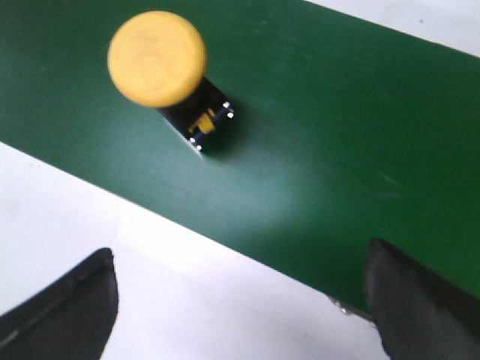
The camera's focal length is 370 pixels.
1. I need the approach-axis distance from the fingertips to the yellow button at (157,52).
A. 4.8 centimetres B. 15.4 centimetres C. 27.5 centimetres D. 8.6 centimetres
A. 4.8 centimetres
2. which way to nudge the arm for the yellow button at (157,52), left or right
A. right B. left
B. left
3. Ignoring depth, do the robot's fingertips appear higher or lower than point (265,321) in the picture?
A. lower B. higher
B. higher
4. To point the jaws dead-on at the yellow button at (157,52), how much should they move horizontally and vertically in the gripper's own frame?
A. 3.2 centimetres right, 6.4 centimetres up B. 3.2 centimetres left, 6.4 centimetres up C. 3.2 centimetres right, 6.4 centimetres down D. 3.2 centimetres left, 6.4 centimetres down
B. 3.2 centimetres left, 6.4 centimetres up
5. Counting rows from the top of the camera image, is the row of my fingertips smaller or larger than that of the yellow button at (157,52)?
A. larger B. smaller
A. larger
